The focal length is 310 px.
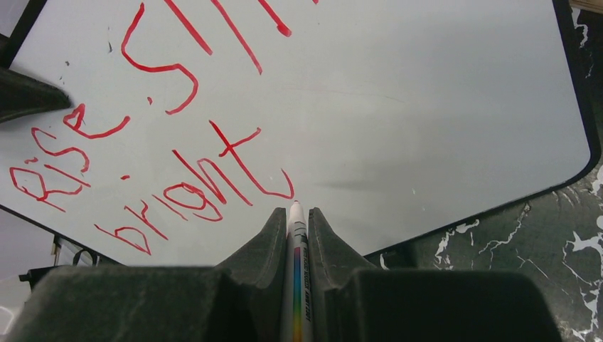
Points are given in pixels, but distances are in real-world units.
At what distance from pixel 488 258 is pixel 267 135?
0.690 feet

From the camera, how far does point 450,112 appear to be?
21.2cm

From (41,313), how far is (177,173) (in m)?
0.23

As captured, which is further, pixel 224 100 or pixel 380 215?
pixel 380 215

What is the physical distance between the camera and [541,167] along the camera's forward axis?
215mm

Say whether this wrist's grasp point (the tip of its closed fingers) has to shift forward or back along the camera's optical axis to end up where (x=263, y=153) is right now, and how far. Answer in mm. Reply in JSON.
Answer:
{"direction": "forward", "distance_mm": 81}

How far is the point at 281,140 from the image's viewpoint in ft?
0.73

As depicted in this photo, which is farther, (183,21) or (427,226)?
(427,226)

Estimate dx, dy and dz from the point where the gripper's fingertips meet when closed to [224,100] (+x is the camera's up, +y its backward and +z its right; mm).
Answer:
(65, -50, -42)

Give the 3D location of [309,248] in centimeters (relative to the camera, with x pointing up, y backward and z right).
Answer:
(-2.3, -9.7, 0.2)

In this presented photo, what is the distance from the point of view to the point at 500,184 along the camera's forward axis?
8.87 inches

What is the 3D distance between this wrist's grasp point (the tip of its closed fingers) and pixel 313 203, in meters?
0.12

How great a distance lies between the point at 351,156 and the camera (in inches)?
9.20

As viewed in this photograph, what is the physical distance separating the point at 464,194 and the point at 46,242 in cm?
87.9

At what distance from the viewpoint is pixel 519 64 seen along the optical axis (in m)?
0.19

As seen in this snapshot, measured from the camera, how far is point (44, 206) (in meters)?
0.28

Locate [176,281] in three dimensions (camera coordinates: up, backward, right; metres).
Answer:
(-0.011, -0.033, -0.013)

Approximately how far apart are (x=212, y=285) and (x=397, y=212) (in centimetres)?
23.7

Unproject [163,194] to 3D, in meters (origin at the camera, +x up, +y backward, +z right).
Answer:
(-0.017, -0.262, -0.119)

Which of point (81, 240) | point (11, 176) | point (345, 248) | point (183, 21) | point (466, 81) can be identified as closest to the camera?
point (345, 248)

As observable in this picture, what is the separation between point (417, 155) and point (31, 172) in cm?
30.7

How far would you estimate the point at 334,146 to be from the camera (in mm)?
226

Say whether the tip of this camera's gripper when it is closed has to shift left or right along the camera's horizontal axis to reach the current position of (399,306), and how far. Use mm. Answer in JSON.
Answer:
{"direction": "right", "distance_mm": 18}

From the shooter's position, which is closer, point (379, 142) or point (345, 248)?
point (345, 248)

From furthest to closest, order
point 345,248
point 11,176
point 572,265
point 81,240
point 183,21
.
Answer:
1. point 81,240
2. point 11,176
3. point 572,265
4. point 183,21
5. point 345,248

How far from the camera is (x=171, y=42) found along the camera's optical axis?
6.83 inches

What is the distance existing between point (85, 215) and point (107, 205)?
3.2 centimetres
